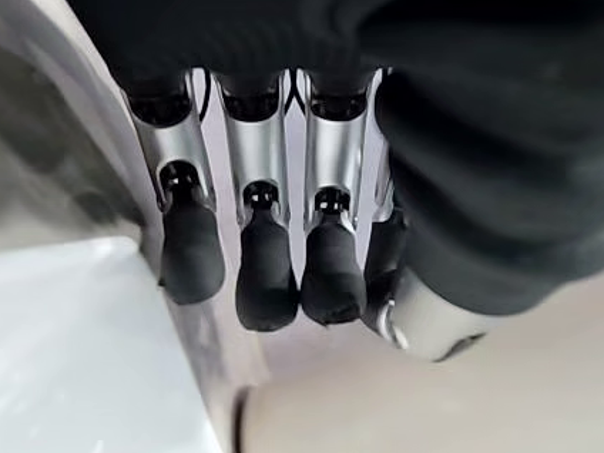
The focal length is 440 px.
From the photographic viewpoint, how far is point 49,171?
108mm

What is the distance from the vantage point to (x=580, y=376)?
0.507 ft

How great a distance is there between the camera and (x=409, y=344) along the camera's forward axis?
11.2cm

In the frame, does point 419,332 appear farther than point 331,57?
Yes

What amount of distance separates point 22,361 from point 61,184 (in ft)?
0.143

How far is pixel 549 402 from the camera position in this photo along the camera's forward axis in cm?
15.2

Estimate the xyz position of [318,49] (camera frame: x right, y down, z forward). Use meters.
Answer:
(0.002, -0.027, 0.070)

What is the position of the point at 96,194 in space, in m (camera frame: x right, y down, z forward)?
(-0.057, -0.009, 0.125)

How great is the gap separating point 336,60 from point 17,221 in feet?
0.243

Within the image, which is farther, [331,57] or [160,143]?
[160,143]

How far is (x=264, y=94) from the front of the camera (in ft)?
0.389

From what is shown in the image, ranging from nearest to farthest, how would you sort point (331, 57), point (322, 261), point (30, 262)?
point (331, 57) → point (30, 262) → point (322, 261)

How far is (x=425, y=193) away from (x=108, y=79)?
11.2 centimetres

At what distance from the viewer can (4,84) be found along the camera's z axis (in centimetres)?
9.9

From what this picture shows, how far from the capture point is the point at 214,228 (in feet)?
0.439

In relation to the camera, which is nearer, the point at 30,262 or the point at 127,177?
the point at 30,262

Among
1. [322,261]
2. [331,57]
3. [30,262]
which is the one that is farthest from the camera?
[322,261]

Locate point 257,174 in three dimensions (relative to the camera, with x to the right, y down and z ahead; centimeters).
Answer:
(-1.4, -1.6, 13.8)

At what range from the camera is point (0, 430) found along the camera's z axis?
0.089 meters

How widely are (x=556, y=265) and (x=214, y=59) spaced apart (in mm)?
63

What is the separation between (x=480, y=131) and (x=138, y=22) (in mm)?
52

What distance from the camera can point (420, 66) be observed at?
0.183 ft

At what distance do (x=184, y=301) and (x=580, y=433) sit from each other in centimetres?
13.2
